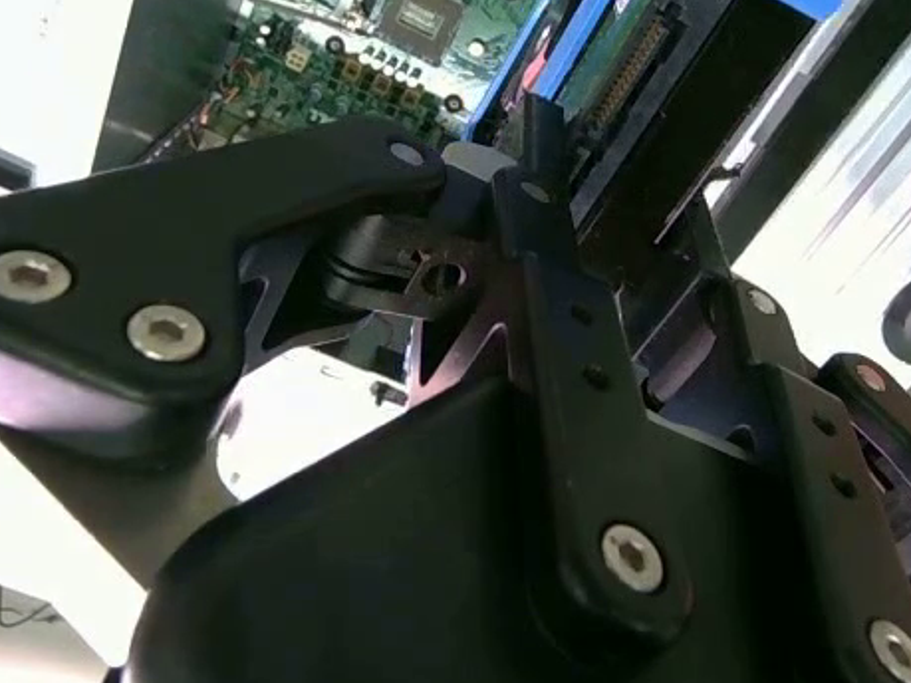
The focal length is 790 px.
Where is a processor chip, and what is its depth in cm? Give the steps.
Location: (417, 20)
Opposite edges: (386, 3), (453, 34)
Span in the image = sqrt((453 - 386)^2 + (34 - 3)^2) = 74 px
True span: about 4.0 cm
Distance from the camera = focal length * true span / span in the image = 790 * 4.0 / 74 = 42.7 cm
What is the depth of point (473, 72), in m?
0.45
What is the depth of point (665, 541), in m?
0.07
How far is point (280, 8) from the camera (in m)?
0.44
